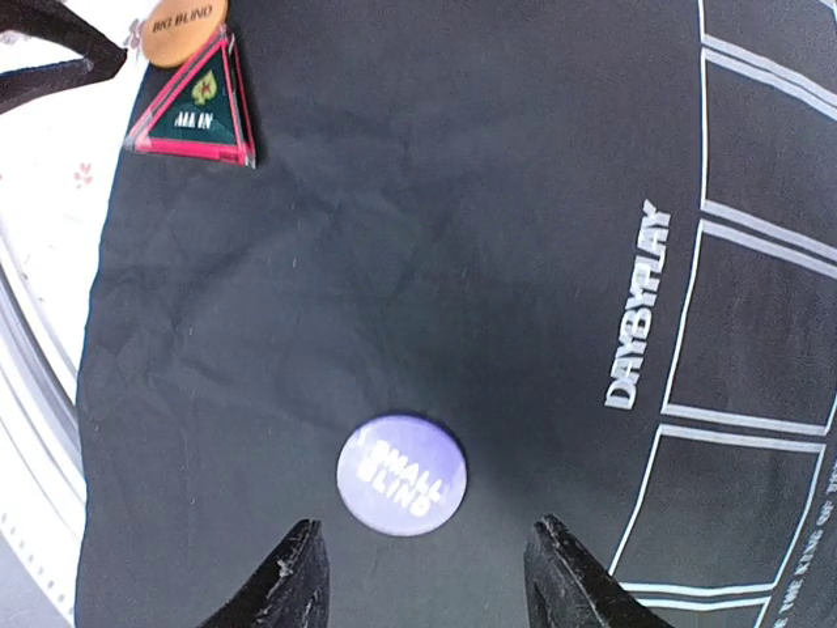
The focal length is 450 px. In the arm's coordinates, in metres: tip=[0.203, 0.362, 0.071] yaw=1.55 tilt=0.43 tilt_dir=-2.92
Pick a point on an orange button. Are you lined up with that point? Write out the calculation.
Orange button: pixel (178, 26)
Spot straight below the gripper: (444, 456)
Offset right in the image: about -0.116 m
Offset up in the image: about 0.186 m
Image right, in the arm's axes = (cos(yaw), sin(yaw)) = (cos(1.55), sin(1.55)) = (0.021, 1.000)
Image up, in the arm's axes = (-sin(yaw), cos(yaw)) = (-1.000, 0.021)
Move = offset right * image right + offset up * image up = -0.116 * (0.021, 1.000) + 0.186 * (-1.000, 0.021) = (-0.188, -0.112) m
New position = tip + move = (0.203, 0.362) + (-0.188, -0.112) = (0.015, 0.250) m
Distance to move = sqrt((-0.188)^2 + (-0.112)^2) = 0.219 m
Lined up (within 0.02 m)? 0.219 >= 0.02, so no
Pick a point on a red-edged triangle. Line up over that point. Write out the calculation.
Red-edged triangle: pixel (196, 118)
Spot straight below the gripper: (444, 456)
Offset right in the image: about -0.096 m
Offset up in the image: about 0.132 m
Image right, in the arm's axes = (cos(yaw), sin(yaw)) = (cos(1.55), sin(1.55)) = (0.021, 1.000)
Image up, in the arm's axes = (-sin(yaw), cos(yaw)) = (-1.000, 0.021)
Move = offset right * image right + offset up * image up = -0.096 * (0.021, 1.000) + 0.132 * (-1.000, 0.021) = (-0.134, -0.093) m
New position = tip + move = (0.203, 0.362) + (-0.134, -0.093) = (0.069, 0.269) m
Distance to move = sqrt((-0.134)^2 + (-0.093)^2) = 0.163 m
Lined up before moving (within 0.02 m)? 0.163 >= 0.02, so no
